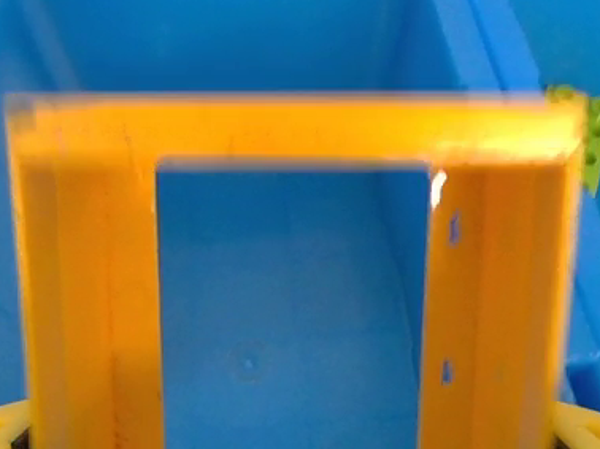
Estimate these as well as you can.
Between the surface at (145,416) and the surface at (346,291), the more distant from the lens is the surface at (346,291).
Measured from the camera, the surface at (542,69) is twenty-eight centimetres away.
The camera sees the surface at (470,37) at a depth of eighteen centimetres.
The camera is separated from the surface at (234,115) by six centimetres.
The surface at (145,416) lies at a distance from the surface at (470,37) of about fourteen centimetres.
